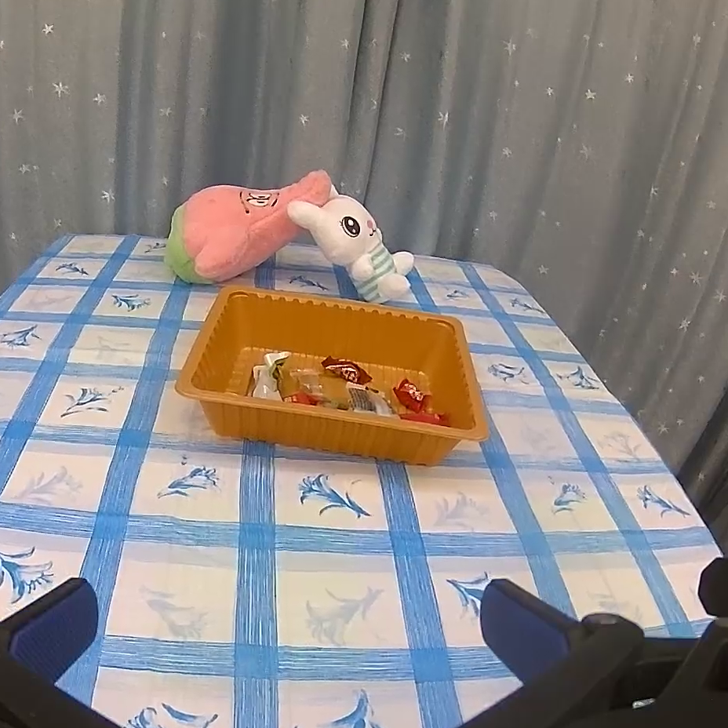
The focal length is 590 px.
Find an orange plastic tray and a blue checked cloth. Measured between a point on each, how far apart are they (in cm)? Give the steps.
Orange plastic tray: pixel (227, 407), depth ≈ 50.7 cm
Blue checked cloth: pixel (274, 525), depth ≈ 46.6 cm
Difference across the image ≈ 10.5 cm
Depth difference = 50.7 - 46.6 = 4.1 cm
Total distance = √(difference across the image² + depth difference²) = √(10.5² + 4.1²) = 11.3 cm
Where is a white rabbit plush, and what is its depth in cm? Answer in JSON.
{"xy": [357, 246], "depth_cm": 74.3}
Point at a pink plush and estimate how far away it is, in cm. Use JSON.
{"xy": [236, 231], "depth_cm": 73.7}
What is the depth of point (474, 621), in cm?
40.7
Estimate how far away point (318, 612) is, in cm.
40.5
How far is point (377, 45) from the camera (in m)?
0.786
